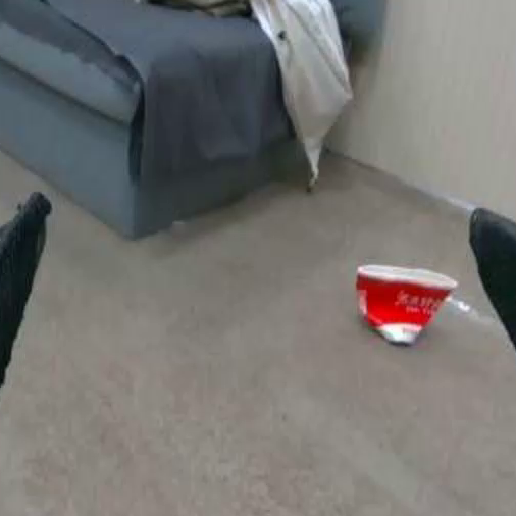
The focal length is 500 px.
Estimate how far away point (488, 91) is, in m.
1.142
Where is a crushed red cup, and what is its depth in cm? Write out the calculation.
Pixel: (402, 301)
Edge pixels: (358, 301), (438, 309)
Span in pixels = √((438 − 358)² + (309 − 301)²) = 80 px
Actual span ≈ 12.4 cm
Depth = focal length × actual span ÷ span in pixels = 500 × 12.4 ÷ 80 = 77.5 cm
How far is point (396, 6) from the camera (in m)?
1.232
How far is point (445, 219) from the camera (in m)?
1.163
